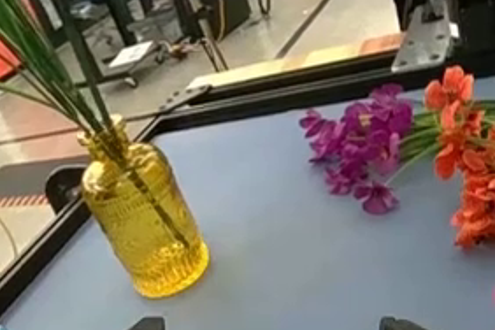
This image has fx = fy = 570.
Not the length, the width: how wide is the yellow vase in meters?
0.059
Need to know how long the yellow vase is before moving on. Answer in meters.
0.122
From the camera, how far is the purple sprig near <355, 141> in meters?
0.457
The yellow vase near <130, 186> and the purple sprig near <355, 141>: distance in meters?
0.190
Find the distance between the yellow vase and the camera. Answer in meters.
0.379
